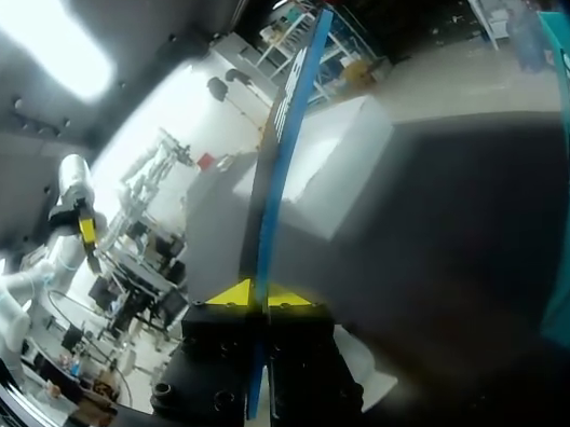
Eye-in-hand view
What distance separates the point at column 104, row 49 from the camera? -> 214.3 cm
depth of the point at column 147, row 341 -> 245.9 cm
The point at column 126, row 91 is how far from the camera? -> 338.6 cm
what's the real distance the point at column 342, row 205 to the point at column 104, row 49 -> 450.2 cm
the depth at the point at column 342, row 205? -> 38.4 cm
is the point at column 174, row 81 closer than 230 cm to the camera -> no
